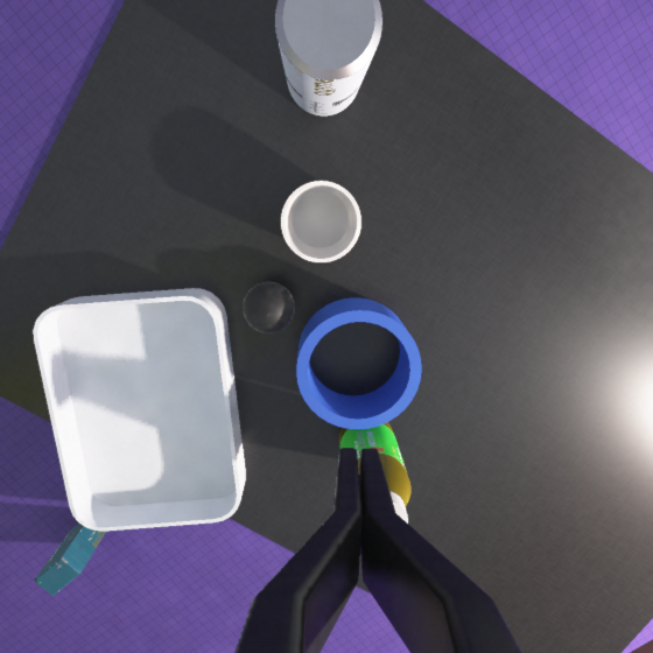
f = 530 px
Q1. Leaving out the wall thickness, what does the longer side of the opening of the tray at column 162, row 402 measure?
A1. 18.3 centimeters

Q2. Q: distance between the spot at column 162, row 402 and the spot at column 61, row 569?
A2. 14.6 centimeters

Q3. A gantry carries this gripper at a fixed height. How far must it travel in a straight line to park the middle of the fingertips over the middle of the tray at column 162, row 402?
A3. 17.5 centimeters

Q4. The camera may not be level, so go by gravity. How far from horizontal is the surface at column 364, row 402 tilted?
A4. 90°

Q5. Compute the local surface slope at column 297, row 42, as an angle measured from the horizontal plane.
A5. 0°

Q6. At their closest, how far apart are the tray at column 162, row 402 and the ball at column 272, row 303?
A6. 1.7 centimeters

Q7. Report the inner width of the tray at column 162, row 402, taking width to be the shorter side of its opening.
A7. 13.2 centimeters

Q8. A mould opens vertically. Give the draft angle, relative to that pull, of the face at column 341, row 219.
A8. 89°

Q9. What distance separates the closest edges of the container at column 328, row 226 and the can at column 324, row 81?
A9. 4.7 centimeters

